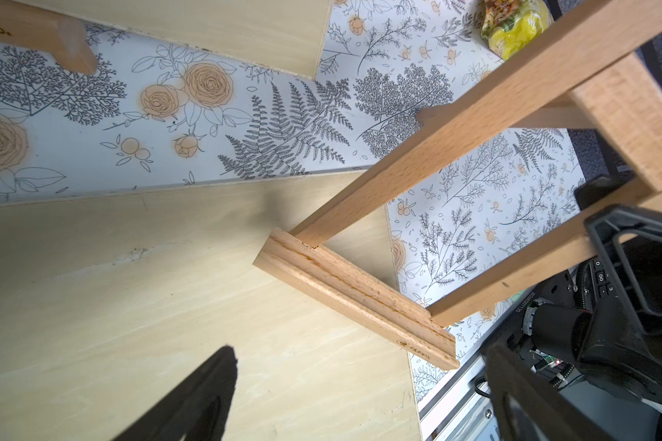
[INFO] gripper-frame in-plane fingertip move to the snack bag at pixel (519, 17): 20.7 cm right, 14.7 cm up
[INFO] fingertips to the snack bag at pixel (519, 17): 42.3 cm
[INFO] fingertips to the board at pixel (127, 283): 20.5 cm
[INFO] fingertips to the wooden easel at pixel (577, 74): 12.6 cm
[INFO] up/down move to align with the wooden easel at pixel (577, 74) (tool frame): 8.7 cm up
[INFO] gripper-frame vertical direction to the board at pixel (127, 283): down
